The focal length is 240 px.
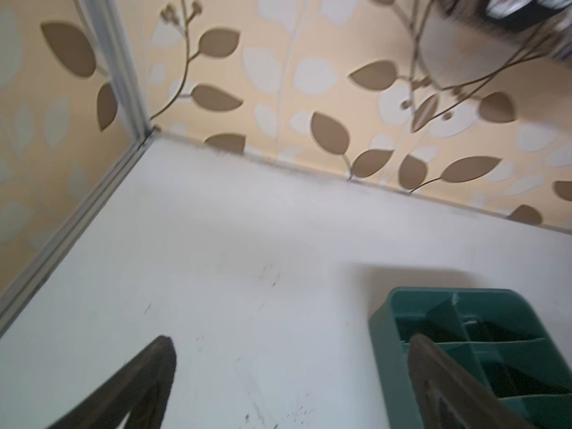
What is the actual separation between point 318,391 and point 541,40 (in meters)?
0.456

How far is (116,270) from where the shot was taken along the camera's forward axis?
36.4 centimetres

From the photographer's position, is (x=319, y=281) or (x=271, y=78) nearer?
(x=319, y=281)

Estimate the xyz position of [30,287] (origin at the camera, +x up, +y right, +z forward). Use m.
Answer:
(-0.096, -0.356, 0.346)

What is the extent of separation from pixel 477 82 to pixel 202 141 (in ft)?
1.863

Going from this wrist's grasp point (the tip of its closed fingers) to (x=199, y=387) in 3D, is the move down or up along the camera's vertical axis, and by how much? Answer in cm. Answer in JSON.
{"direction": "down", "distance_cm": 14.8}

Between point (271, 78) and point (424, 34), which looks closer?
point (424, 34)

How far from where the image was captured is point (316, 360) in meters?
0.335

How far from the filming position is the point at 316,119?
0.504m

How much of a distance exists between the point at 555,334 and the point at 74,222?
88.3 cm

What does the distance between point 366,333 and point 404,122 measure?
38.5 cm

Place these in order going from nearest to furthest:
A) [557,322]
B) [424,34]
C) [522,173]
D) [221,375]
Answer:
[221,375] < [424,34] < [557,322] < [522,173]

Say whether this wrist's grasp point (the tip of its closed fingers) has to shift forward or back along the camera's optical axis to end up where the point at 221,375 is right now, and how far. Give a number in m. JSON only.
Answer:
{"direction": "forward", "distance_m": 0.215}

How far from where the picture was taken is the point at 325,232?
1.527ft

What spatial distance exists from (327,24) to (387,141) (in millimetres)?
246

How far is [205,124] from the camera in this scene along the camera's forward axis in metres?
0.554

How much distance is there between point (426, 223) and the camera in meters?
0.523

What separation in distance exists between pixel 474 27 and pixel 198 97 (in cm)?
46.5

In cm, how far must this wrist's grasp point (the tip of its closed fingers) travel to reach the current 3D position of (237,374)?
26.7

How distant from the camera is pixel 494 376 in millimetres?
358

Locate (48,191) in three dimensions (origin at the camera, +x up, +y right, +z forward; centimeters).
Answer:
(3.5, -38.3, 39.8)

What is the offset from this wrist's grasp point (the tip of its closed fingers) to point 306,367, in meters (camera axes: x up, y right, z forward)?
(-0.145, 0.027, 0.234)

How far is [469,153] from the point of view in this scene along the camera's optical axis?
19.98 inches

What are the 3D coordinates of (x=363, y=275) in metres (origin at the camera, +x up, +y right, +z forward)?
(-0.102, 0.139, 0.424)

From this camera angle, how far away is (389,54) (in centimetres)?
40.0

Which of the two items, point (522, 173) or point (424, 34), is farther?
point (522, 173)

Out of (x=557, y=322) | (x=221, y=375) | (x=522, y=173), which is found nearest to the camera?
(x=221, y=375)
